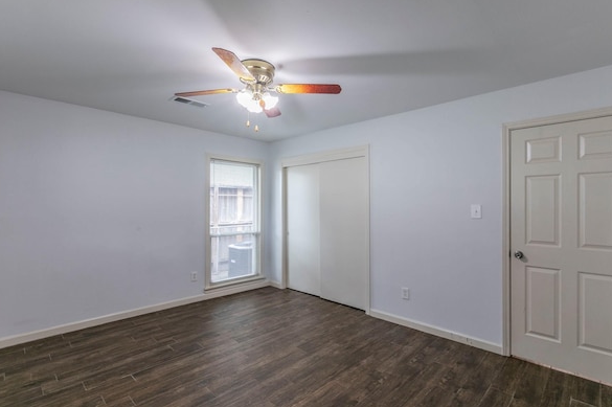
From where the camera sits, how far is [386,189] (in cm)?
359

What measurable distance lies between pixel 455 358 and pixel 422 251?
108 cm

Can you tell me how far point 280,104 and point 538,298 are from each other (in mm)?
3134

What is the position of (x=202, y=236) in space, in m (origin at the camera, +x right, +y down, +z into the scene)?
(-1.55, 0.50, 4.38)

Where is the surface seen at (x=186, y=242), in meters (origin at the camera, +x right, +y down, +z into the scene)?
(-1.72, 0.56, 4.23)

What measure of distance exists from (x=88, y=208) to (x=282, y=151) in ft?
9.20

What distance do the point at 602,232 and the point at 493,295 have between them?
1.01 meters

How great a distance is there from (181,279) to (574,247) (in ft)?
14.7

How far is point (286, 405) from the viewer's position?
2070 mm

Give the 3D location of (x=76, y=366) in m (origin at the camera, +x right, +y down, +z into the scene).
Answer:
(-2.02, 1.44, 2.62)

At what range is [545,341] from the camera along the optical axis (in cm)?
250

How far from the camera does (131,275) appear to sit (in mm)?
3753

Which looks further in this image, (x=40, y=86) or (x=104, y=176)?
(x=104, y=176)

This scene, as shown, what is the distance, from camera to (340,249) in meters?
4.20

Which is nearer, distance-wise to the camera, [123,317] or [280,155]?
[123,317]

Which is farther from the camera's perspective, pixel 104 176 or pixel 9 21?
pixel 104 176

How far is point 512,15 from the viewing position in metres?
1.66

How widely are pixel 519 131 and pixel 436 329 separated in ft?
7.18

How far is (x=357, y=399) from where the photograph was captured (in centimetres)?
212

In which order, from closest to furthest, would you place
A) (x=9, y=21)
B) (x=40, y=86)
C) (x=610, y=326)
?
1. (x=9, y=21)
2. (x=610, y=326)
3. (x=40, y=86)

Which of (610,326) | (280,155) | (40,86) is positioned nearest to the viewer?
(610,326)

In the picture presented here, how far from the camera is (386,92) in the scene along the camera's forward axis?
285cm

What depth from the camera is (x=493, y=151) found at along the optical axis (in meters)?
2.77
